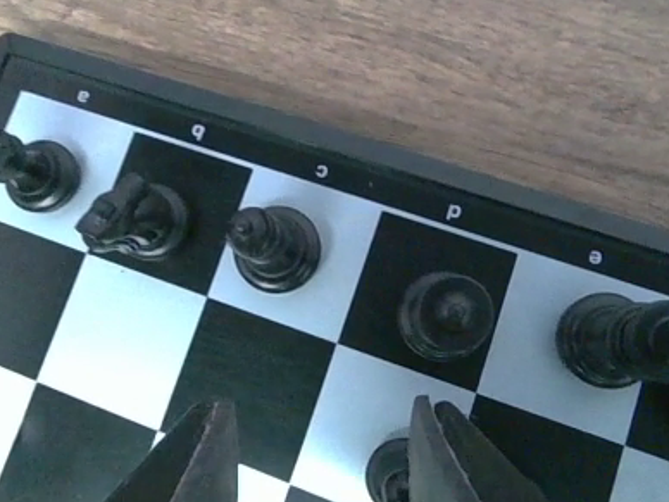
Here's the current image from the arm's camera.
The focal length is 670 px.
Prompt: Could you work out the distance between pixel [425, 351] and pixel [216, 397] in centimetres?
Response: 4.7 centimeters

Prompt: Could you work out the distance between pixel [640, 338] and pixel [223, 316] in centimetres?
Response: 8.6 centimeters

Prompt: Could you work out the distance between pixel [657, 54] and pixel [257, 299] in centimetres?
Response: 11.8 centimeters

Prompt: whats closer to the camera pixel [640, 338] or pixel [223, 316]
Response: I'd say pixel [640, 338].

